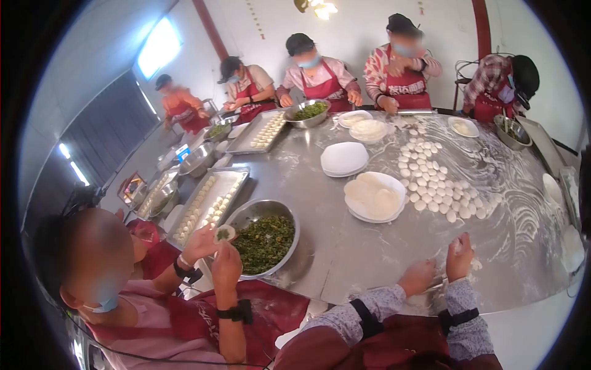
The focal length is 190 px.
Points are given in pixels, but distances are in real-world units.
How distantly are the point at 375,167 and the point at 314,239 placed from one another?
1.140ft

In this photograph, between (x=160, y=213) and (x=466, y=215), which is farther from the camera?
(x=160, y=213)

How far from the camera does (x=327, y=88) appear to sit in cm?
101.2

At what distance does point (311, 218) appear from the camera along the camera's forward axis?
24.13 inches

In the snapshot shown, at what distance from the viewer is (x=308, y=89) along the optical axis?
1.029m

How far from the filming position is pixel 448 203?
472 mm

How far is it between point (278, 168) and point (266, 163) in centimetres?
11.3

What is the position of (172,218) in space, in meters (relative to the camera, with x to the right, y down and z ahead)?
(-0.741, 0.145, 0.838)

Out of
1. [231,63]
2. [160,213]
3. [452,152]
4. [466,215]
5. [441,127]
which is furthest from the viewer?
[231,63]

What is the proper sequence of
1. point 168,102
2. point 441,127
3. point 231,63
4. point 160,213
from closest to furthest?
point 441,127 < point 160,213 < point 231,63 < point 168,102

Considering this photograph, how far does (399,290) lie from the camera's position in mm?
304

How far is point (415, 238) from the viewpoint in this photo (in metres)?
0.461

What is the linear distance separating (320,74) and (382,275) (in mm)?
1081

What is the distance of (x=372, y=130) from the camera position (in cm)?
76.8

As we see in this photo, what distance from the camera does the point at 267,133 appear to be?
103.9cm

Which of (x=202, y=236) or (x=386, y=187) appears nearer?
(x=202, y=236)

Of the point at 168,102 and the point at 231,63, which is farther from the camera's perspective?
the point at 168,102

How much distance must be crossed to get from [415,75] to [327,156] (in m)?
0.709

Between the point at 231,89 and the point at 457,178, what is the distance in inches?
66.42

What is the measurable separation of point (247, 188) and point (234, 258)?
0.475m

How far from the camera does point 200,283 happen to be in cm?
68.7

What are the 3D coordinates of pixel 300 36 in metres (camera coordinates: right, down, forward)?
(-0.032, -0.801, 0.731)

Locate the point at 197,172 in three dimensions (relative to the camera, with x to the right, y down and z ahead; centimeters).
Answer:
(-68.2, -12.3, 103.5)
